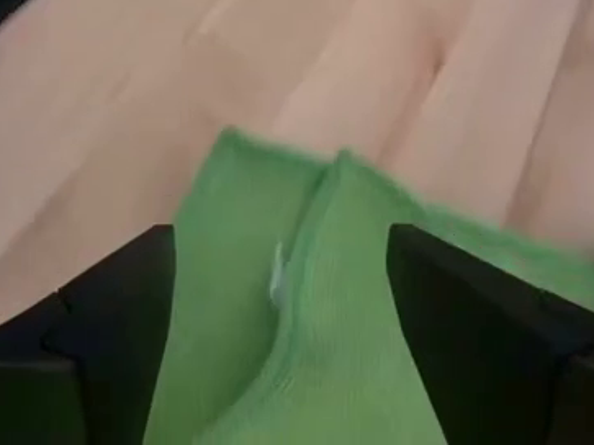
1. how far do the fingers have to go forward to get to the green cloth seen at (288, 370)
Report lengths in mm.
Still 32 millimetres.
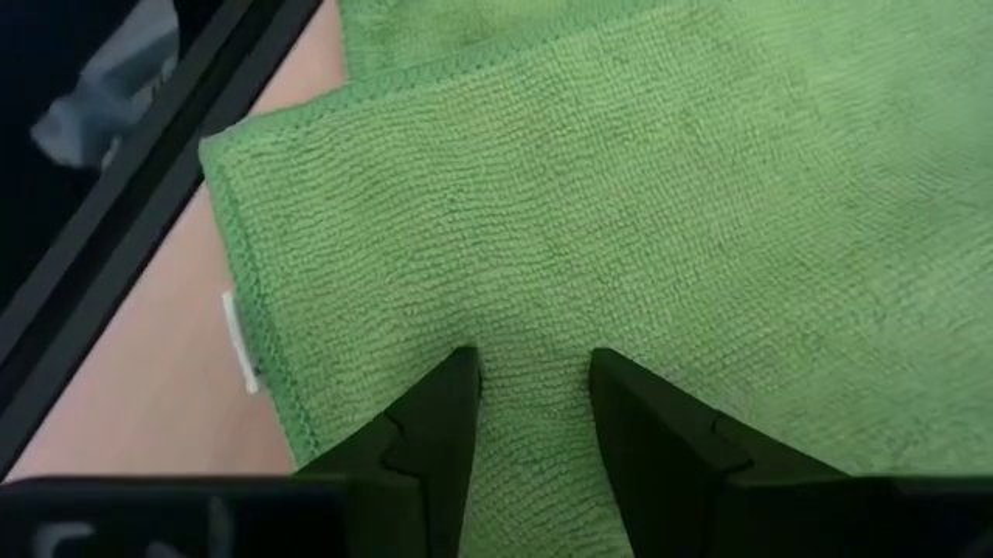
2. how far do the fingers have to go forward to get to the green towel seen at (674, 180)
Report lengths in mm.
Still 23 millimetres.
